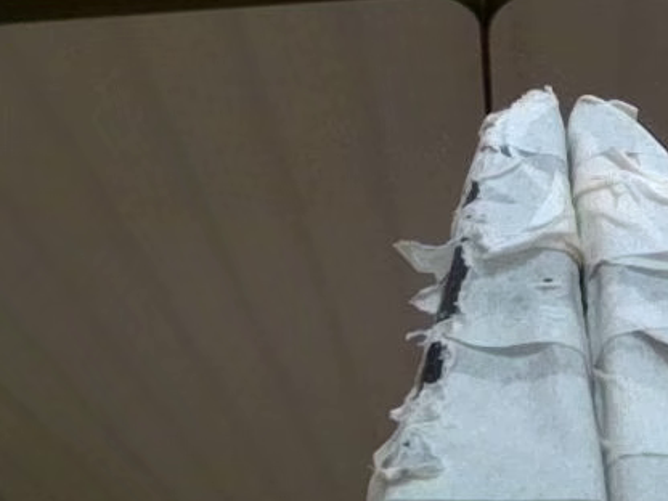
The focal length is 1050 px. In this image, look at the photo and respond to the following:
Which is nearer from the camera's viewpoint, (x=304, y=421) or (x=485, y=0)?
(x=485, y=0)

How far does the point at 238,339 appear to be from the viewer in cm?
66.0

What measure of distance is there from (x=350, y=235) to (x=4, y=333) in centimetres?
24.0

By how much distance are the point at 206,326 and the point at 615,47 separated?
32.2 centimetres

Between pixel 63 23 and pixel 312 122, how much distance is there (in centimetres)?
11.1

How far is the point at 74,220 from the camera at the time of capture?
1.794 ft

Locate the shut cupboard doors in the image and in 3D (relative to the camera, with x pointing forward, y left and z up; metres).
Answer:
(90, 249), at (0.568, 0.124, 0.001)

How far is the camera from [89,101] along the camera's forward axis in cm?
46.4

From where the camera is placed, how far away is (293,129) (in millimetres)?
473

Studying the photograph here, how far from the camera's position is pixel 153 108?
464 millimetres

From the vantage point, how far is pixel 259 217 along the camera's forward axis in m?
0.54

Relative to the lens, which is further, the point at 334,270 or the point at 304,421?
the point at 304,421

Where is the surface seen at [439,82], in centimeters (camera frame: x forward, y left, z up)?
(44.0, -4.6, 7.2)

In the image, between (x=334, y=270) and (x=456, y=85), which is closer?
(x=456, y=85)

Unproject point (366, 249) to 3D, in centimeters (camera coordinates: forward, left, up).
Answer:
(56.0, -1.9, 0.1)

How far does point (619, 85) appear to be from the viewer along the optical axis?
437 millimetres

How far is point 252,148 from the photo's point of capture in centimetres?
48.6

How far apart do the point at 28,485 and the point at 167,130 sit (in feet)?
1.73
